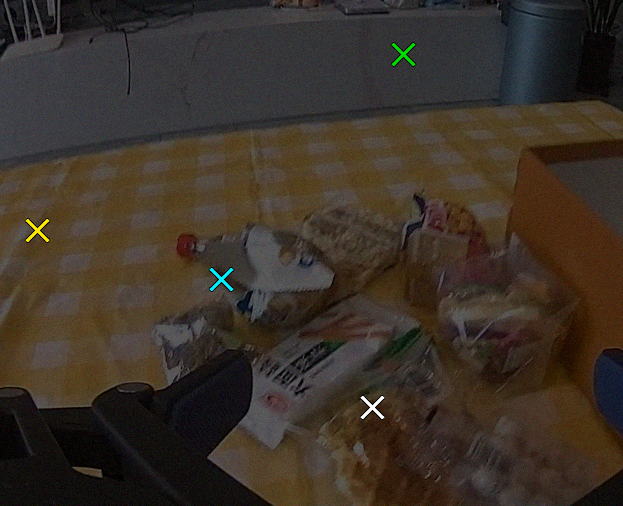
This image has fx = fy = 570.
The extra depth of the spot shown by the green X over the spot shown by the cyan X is 1275 mm.
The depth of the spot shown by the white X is 288 mm.
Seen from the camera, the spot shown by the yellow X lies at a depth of 512 mm.
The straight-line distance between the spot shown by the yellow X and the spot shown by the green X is 1377 mm.
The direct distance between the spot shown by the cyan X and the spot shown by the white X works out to 133 mm.
